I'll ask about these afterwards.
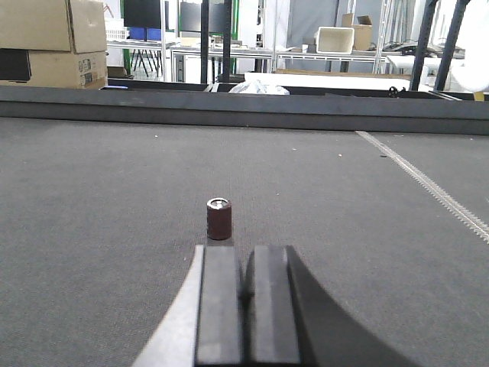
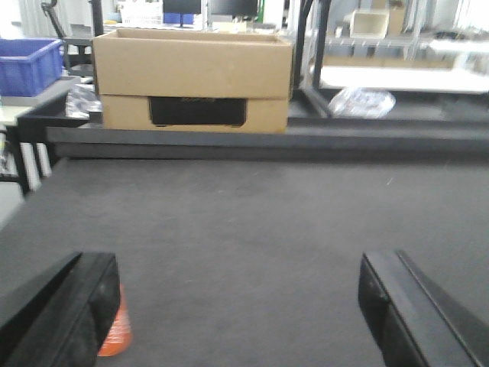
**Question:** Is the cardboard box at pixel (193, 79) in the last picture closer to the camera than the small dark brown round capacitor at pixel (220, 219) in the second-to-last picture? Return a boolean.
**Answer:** False

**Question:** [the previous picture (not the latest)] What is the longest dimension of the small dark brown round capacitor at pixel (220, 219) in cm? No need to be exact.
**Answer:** 5 centimetres.

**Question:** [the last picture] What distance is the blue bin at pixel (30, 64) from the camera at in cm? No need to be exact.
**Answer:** 141 centimetres.

